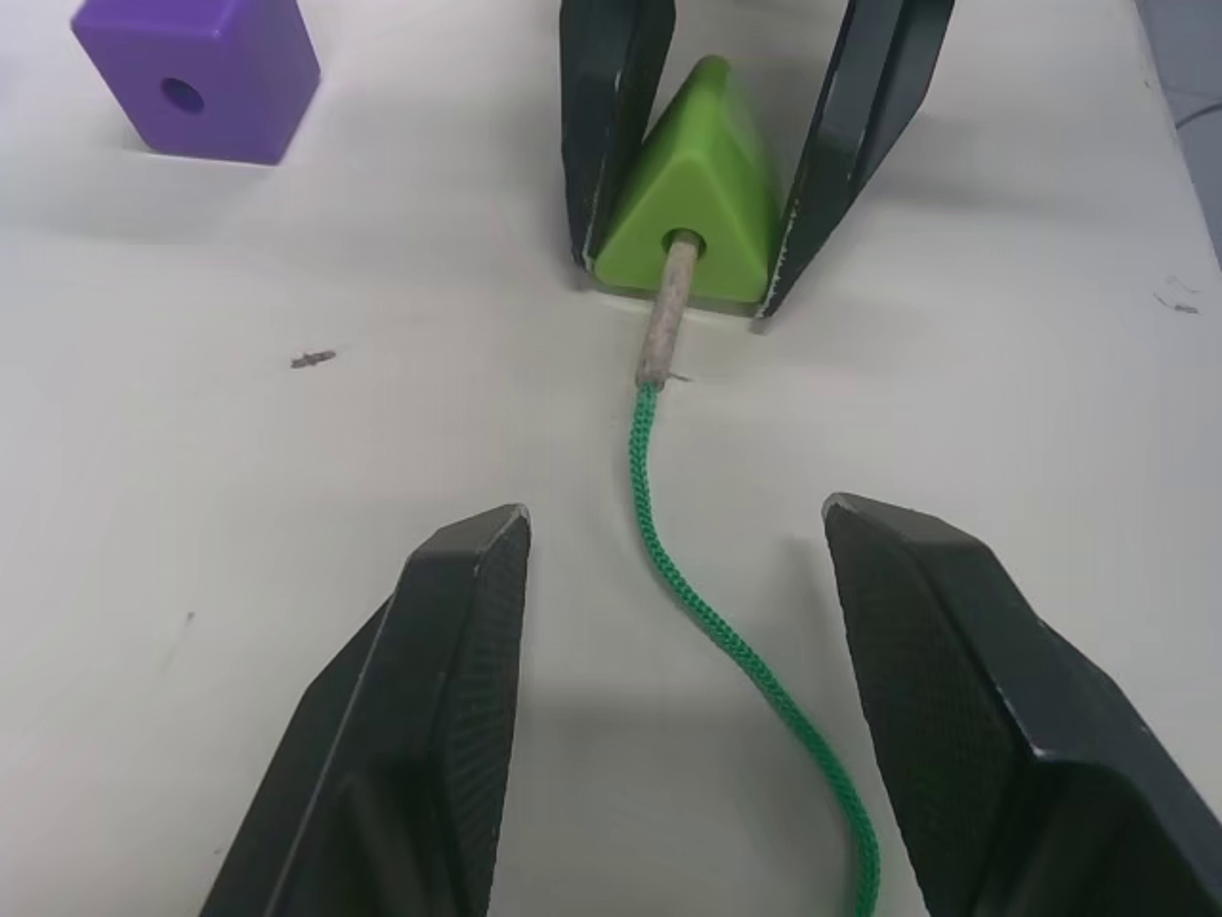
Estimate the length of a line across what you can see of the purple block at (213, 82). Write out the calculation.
True span ≈ 3.8 cm
Edges: (105, 82), (317, 82)
Apparent span = 317 - 105 = 212 px
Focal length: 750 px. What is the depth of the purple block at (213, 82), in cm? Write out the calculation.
Distance from the camera = focal length · true span / apparent span = 750 · 3.8 / 212 = 13.4 cm
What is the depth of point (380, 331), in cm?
12.6
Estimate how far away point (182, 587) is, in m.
0.103
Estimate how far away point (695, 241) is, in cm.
11.8
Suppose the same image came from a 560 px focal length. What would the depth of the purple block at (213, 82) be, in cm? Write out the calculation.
Distance from the camera = focal length · true span / apparent span = 560 · 3.8 / 212 = 10.0 cm
